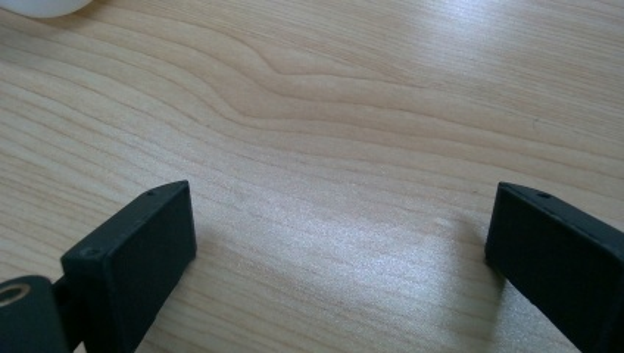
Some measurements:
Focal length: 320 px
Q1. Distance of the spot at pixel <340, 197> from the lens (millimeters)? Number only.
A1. 109

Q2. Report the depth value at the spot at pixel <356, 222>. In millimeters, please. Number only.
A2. 105

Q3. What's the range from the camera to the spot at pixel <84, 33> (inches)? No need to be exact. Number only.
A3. 6

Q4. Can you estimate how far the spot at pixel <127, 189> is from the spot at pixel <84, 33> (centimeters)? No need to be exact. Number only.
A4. 9

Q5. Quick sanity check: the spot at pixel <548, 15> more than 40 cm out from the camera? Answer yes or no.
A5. no

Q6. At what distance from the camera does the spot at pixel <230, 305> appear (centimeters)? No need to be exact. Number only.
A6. 9

